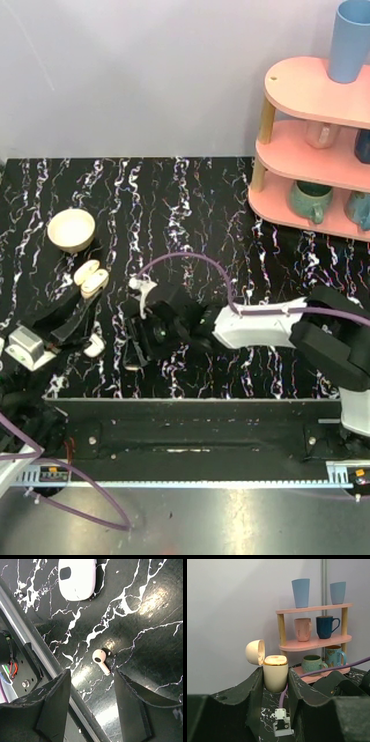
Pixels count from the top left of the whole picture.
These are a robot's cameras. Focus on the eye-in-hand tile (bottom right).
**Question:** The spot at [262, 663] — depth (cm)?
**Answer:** About 12.9 centimeters.

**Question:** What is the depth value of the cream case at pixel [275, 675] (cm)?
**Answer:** About 12.2 centimeters.

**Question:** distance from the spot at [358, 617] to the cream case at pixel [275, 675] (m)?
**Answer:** About 0.865 meters.

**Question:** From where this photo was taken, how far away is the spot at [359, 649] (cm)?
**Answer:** About 86.9 centimeters.

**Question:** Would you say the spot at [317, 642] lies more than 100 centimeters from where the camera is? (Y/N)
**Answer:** N.

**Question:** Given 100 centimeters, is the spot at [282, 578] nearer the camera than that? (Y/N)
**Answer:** Y.

